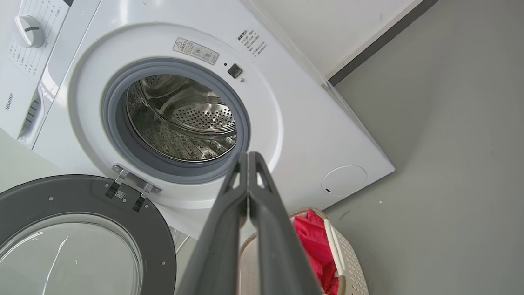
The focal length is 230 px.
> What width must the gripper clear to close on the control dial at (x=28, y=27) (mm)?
It measures about 52 millimeters.
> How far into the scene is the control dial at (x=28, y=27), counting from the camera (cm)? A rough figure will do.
Close to 39 centimeters.
